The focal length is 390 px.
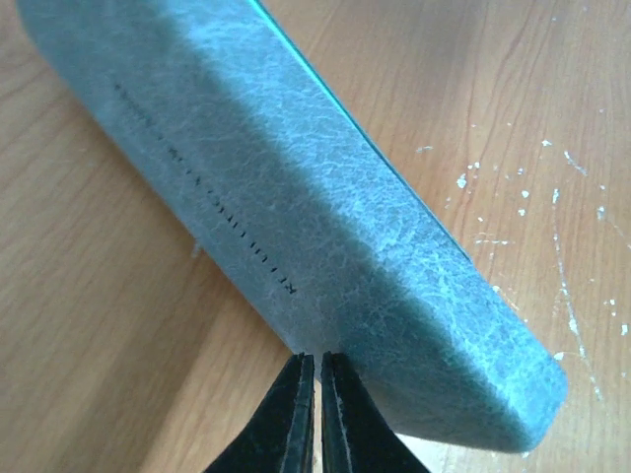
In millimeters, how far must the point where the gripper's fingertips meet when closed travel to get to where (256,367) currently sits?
42

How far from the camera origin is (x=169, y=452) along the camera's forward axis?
115 millimetres

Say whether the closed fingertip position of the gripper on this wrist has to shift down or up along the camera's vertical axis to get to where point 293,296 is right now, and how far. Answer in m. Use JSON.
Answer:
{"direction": "up", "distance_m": 0.022}

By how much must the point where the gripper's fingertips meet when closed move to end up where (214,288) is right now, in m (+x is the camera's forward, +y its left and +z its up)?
(0.039, 0.035, 0.017)

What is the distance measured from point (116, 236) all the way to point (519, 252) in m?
0.18

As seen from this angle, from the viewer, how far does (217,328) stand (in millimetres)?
130

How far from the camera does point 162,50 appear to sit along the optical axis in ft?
0.23

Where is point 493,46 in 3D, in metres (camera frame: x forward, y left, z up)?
(0.237, -0.112, 0.119)

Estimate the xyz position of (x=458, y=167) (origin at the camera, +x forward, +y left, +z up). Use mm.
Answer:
(195, -75, 36)

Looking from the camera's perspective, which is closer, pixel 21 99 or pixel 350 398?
pixel 350 398

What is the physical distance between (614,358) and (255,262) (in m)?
0.21

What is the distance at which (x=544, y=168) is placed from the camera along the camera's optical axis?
22.2cm

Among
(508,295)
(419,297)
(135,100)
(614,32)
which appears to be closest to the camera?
(419,297)

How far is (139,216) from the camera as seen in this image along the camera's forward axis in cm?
13.1

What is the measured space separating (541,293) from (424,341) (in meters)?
0.16

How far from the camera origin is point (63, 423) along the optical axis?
0.11m

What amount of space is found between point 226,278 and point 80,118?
0.07 meters

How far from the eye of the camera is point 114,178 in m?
0.13

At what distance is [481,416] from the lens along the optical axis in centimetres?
6.7

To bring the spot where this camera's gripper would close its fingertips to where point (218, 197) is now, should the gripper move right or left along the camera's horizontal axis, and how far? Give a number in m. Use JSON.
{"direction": "left", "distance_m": 0.022}

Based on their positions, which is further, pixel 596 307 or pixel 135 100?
pixel 596 307

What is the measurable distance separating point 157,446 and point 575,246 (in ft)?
0.73

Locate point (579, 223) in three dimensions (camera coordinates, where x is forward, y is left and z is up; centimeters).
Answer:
(21.9, -15.3, 0.8)

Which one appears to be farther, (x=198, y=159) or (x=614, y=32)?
(x=614, y=32)

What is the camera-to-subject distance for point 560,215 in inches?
8.45

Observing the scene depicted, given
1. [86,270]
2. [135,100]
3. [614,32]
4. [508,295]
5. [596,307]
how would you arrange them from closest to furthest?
1. [135,100]
2. [86,270]
3. [508,295]
4. [596,307]
5. [614,32]

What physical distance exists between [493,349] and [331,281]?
1.21 inches
